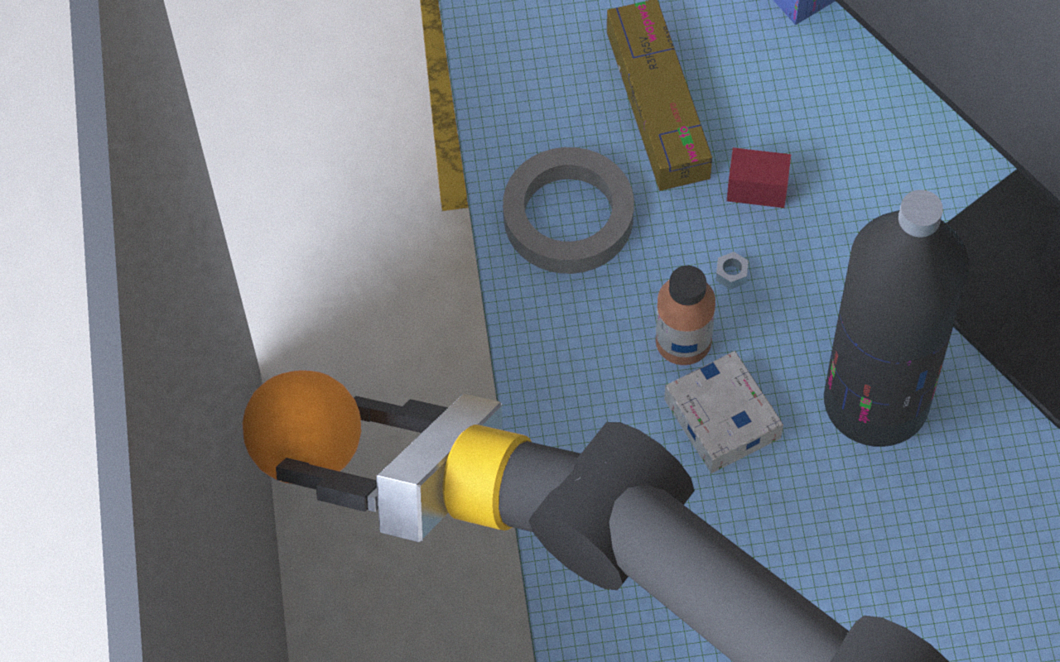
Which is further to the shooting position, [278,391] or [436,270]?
[436,270]

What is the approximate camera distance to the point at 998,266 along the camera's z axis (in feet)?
6.860

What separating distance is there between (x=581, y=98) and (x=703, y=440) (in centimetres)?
36.2

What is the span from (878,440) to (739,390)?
11.9 cm

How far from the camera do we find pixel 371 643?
2.770 metres

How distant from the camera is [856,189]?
2140mm

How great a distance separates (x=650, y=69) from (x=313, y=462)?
23.50 inches

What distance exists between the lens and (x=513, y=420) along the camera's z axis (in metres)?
2.045

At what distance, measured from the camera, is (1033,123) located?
6.341 ft

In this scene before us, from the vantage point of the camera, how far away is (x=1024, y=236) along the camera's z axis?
2104mm

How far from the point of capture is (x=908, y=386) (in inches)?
75.96

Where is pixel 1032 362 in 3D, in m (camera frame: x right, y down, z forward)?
(0.415, 0.026, 2.049)

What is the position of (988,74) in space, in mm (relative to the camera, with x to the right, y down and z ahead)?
(360, -202, 1944)

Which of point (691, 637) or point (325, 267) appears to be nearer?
point (691, 637)

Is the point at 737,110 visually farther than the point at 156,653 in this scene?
Yes

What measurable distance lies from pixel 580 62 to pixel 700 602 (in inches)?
30.66

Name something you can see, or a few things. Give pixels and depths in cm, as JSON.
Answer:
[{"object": "block", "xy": [758, 177], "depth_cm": 210.5}, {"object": "bottle", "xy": [685, 316], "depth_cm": 199.7}]

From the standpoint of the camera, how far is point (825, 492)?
2.009 metres
